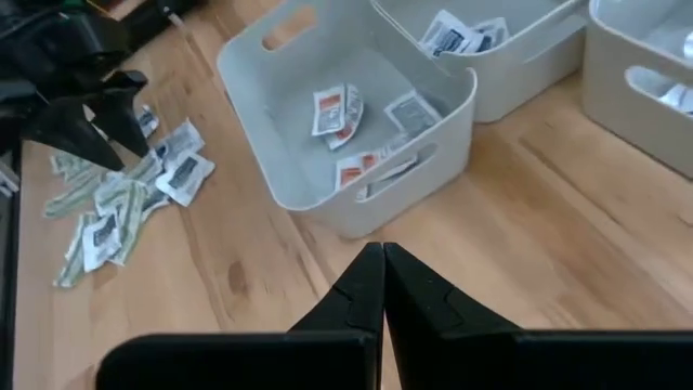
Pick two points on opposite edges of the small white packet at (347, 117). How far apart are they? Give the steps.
Physical size ≈ 5.7 cm
Edge pixels: (334, 150), (358, 91)
Size in the image = √((358 − 334)² + (150 − 91)²) = 64 px
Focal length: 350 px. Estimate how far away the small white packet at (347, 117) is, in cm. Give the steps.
Distance from the camera = focal length × physical size ÷ size in the image = 350 × 5.7 ÷ 64 = 31.2 cm
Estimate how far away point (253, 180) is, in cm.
33.2
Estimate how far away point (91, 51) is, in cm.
30.4
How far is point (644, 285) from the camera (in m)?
0.194
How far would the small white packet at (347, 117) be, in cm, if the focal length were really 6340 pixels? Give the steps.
Distance from the camera = focal length × physical size ÷ size in the image = 6340 × 5.7 ÷ 64 = 564.7 cm
